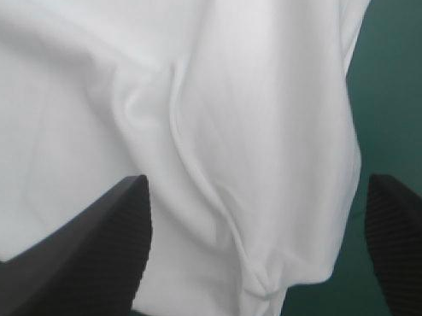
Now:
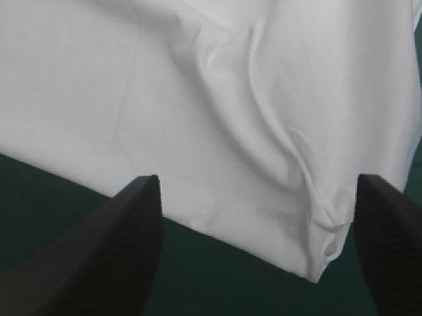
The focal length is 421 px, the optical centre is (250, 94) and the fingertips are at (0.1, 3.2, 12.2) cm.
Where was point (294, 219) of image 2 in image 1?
[225, 287]
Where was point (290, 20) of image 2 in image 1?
[213, 60]
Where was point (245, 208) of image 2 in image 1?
[173, 276]
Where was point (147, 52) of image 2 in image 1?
[59, 95]
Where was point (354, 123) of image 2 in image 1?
[286, 175]
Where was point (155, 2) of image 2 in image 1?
[67, 39]
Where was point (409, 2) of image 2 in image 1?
[338, 40]
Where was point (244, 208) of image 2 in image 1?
[172, 276]
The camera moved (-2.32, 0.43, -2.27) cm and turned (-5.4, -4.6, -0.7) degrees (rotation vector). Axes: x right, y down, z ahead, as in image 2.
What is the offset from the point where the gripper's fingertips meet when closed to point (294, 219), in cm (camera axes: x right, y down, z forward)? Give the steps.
In image 1: (225, 287)
Lens distortion: small
Corrected for the turn = (225, 287) rotated by (5.4, 4.6, 0.7) degrees = (257, 240)
Shift in x = 257 - 294 = -37 px
Pixels from centre = 257 - 250 = 7 px
Depth = (focal length * move right - pixels from centre * move ahead) / shift = (421 * (-2.32) - 7 * (-2.27)) / (-37) = (-976.72 - (-15.89)) / (-37) = -960.83 / (-37) = 26.0 cm
Right of the camera = (x - centre x) * depth / focal length = (294 - 250) * 26.0 / 421 = 2.7 cm
Down from the camera = (y - centre y) * depth / focal length = (219 - 94) * 26.0 / 421 = 7.7 cm
From the fingertips = (right, down, depth) - fingertips = (2.7, 7.7, 26.0) - (0.1, 3.2, 12.2) = (2.6, 4.5, 13.8) cm
Would closing now pinch that exact spot? no
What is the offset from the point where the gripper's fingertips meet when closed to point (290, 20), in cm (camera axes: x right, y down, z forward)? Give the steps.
In image 1: (213, 60)
Lens distortion: small
Corrected for the turn = (213, 60) rotated by (5.4, 4.6, 0.7) degrees = (247, 20)
Shift in x = 247 - 290 = -43 px
Pixels from centre = 247 - 250 = -3 px
Depth = (focal length * move right - pixels from centre * move ahead) / shift = (421 * (-2.32) - (-3) * (-2.27)) / (-43) = (-976.72 - 6.81) / (-43) = -983.53 / (-43) = 22.9 cm
Right of the camera = (x - centre x) * depth / focal length = (290 - 250) * 22.9 / 421 = 2.2 cm
Down from the camera = (y - centre y) * depth / focal length = (20 - 94) * 22.9 / 421 = -4.0 cm
From the fingertips = (right, down, depth) - fingertips = (2.2, -4.0, 22.9) - (0.1, 3.2, 12.2) = (2.1, -7.2, 10.7) cm
Would closing now pinch that exact spot? no
